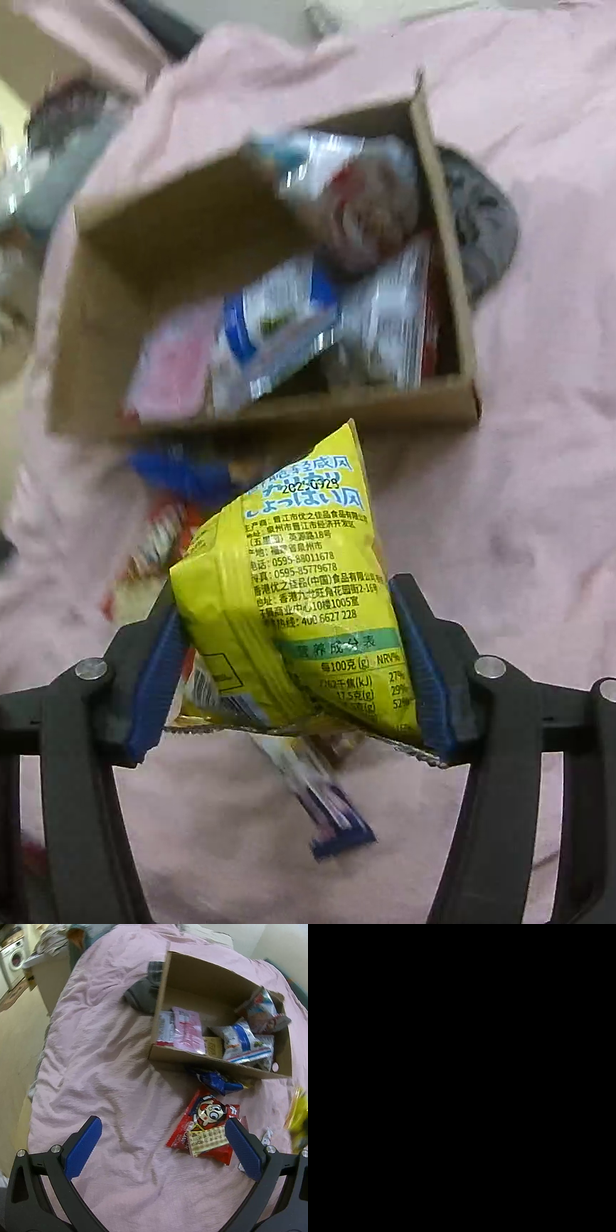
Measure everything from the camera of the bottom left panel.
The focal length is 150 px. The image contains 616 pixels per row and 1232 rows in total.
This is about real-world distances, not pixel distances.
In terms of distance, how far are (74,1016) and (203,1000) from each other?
11.48 inches

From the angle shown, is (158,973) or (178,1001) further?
(158,973)

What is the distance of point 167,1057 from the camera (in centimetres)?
21.2

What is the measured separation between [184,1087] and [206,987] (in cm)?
21.7

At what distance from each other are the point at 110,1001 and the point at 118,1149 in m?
0.306

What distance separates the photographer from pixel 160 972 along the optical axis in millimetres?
333

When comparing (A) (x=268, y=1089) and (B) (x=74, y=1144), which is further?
(A) (x=268, y=1089)

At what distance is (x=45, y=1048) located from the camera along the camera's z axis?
0.242 m

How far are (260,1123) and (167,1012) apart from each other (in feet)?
0.955

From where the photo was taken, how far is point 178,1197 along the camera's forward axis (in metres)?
0.157

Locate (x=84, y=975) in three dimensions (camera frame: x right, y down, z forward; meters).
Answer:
(-0.180, -0.256, 0.272)

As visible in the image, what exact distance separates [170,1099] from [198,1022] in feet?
0.532

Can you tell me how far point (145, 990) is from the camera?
0.288m

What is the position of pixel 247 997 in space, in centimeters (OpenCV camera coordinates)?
(20.7, -18.2, 24.3)

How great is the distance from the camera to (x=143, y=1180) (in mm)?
167

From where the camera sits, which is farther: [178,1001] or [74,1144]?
[178,1001]

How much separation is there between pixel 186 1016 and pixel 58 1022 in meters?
0.269

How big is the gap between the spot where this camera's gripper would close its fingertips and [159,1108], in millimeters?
87

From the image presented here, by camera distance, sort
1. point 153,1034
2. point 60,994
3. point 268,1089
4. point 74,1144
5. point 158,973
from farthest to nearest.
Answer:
point 60,994
point 158,973
point 268,1089
point 153,1034
point 74,1144

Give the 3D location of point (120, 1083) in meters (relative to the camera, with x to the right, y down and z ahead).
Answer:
(-0.050, 0.008, 0.218)

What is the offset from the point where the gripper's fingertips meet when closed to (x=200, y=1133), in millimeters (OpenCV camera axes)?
(55, 41, 50)

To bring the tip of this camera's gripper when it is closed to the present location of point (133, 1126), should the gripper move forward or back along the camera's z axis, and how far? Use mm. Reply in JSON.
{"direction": "forward", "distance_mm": 68}

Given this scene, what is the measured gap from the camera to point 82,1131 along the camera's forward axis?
0.271 ft

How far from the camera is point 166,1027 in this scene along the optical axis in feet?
0.801

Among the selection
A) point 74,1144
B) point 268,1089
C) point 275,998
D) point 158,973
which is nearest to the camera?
point 74,1144

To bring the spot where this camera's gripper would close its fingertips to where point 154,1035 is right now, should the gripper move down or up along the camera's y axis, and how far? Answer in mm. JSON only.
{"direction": "up", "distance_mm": 83}

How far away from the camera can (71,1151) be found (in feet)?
0.209
